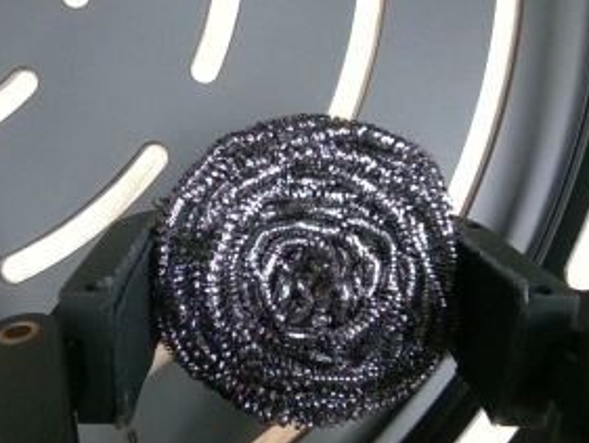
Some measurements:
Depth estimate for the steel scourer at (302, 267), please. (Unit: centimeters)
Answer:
8.2
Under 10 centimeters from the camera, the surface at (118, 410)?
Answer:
Yes.
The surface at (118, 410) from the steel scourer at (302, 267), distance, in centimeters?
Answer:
3.8
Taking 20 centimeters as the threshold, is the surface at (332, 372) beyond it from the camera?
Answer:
No.
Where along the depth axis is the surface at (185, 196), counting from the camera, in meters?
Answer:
0.083
